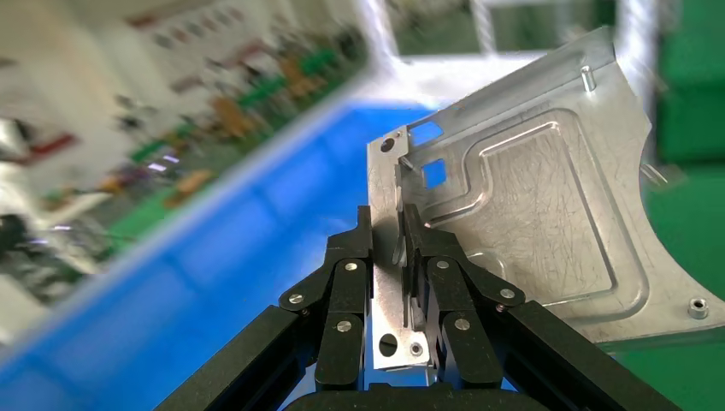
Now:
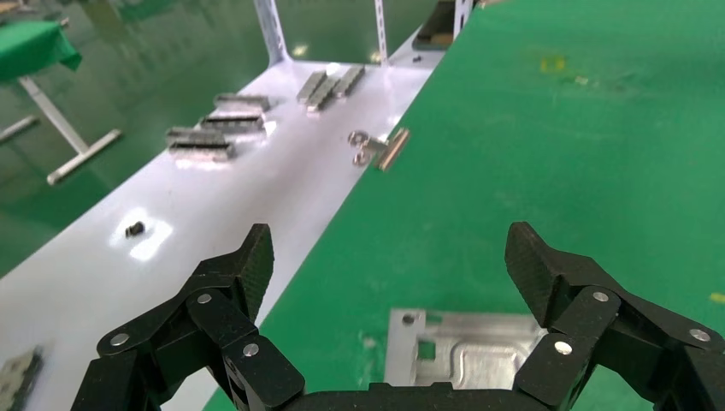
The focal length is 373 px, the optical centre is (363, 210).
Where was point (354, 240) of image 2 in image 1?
out of view
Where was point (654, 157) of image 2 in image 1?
out of view
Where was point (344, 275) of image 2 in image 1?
out of view
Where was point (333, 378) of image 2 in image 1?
out of view
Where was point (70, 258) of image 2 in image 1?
out of view
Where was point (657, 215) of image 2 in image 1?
out of view
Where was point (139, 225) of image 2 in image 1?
out of view
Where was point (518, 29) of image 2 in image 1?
[679, 217]
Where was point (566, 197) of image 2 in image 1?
out of view
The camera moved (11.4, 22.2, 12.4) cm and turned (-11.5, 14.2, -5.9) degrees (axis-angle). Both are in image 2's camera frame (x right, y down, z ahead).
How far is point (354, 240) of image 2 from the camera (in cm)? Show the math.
Match in image 1: out of view, so can't triangulate
Estimated depth ~ 34.4 cm
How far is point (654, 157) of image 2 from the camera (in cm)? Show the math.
Match in image 1: out of view, so can't triangulate
Estimated depth ~ 37.0 cm
